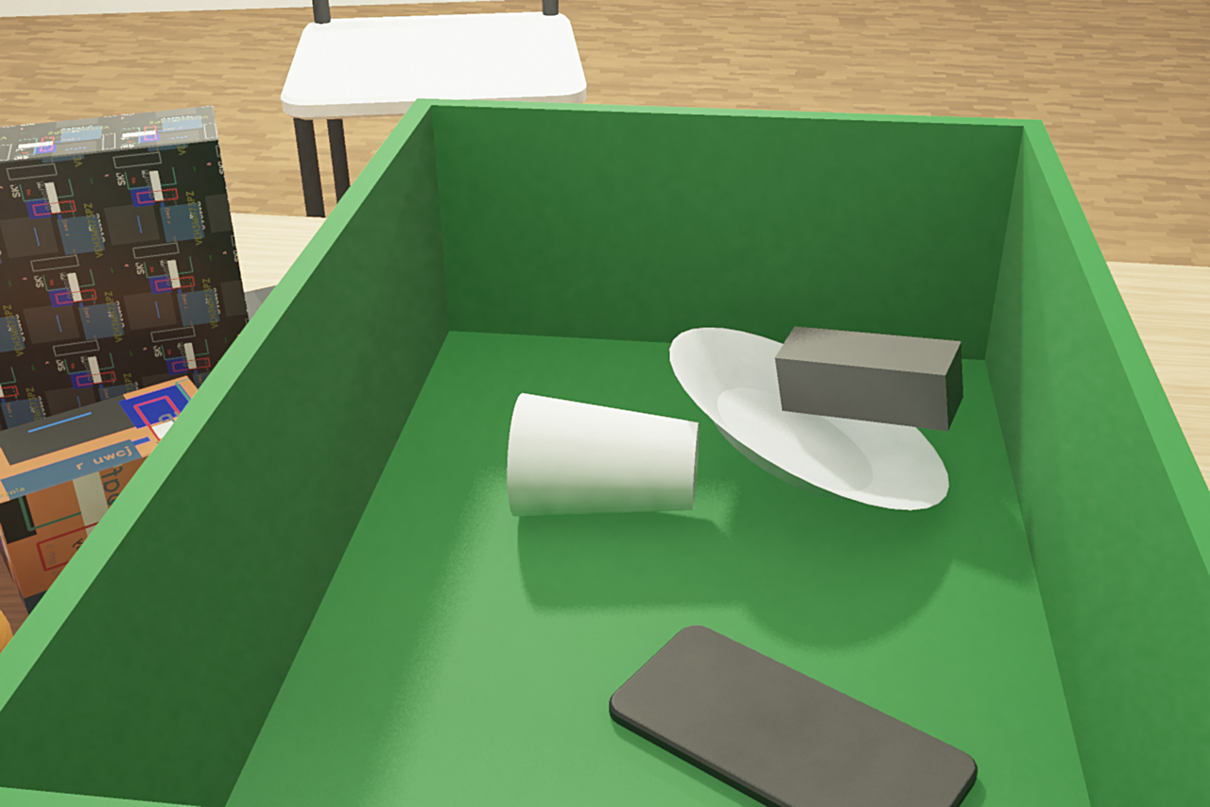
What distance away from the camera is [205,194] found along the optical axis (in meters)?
0.739

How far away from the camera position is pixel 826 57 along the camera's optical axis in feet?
11.556

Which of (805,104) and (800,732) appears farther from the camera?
(805,104)

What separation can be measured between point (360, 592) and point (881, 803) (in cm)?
29.1

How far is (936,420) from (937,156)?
0.604 ft

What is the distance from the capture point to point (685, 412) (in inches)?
33.37

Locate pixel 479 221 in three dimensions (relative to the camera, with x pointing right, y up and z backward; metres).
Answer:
(-0.085, 0.124, -0.895)

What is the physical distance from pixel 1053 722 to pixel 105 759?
0.414 metres

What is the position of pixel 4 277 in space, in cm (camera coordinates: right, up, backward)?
(-33.2, 7.0, -72.9)

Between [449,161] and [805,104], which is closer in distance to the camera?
[449,161]

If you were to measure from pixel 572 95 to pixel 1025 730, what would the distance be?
1437 mm

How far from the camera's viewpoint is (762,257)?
882mm

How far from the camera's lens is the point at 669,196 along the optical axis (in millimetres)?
868

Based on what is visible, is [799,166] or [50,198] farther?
[799,166]

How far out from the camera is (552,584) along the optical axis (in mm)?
702

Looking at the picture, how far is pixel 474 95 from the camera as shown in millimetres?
1880

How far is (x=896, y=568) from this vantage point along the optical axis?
0.712 m
